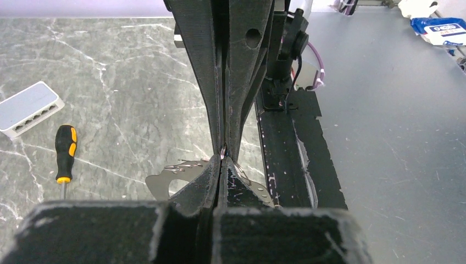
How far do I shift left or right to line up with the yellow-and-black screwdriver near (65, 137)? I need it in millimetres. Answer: Left: 268 mm
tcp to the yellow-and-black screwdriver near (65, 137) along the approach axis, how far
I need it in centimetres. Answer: 15.4 cm
